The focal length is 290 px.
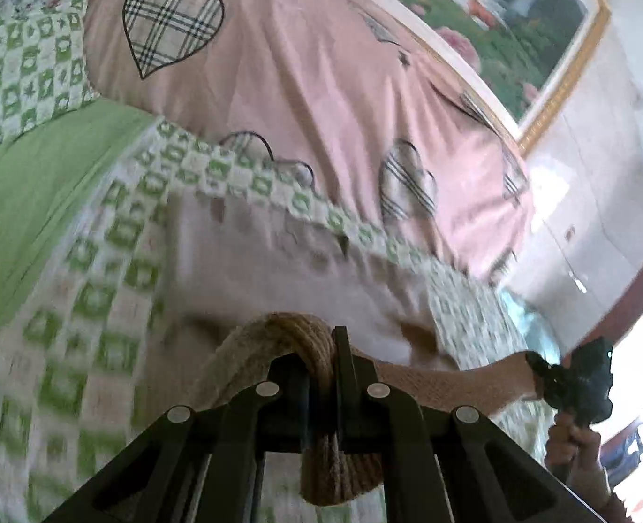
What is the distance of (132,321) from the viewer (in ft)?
0.736

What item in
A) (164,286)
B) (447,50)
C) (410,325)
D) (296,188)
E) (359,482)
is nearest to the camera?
(359,482)

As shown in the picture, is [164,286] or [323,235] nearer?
[164,286]

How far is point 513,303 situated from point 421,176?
1.168 meters

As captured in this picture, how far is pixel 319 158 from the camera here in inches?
21.08

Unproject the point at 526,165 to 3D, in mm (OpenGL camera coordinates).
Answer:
(777, 361, -851)

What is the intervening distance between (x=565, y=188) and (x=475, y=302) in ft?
2.983

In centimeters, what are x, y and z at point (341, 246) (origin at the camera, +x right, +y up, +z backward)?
(3.6, 2.6, -51.8)

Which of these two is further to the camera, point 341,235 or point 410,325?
point 341,235

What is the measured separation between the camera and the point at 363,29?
402 millimetres

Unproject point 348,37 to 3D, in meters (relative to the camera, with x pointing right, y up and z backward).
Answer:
(0.047, 0.394, -0.399)

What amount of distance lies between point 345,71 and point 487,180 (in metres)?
0.524

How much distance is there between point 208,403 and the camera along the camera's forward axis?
0.118m

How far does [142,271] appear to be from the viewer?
0.266 metres

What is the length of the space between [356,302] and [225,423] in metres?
0.391

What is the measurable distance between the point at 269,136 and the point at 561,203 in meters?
1.415

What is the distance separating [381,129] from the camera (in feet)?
1.697

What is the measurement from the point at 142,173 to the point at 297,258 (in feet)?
0.849

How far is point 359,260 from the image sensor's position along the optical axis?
0.517 meters

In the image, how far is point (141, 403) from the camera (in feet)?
0.593

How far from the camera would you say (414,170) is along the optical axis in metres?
0.589

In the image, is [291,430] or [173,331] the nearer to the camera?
[291,430]

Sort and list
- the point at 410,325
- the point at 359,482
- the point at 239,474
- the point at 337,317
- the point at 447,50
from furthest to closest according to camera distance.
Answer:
the point at 447,50 > the point at 410,325 > the point at 337,317 > the point at 359,482 > the point at 239,474
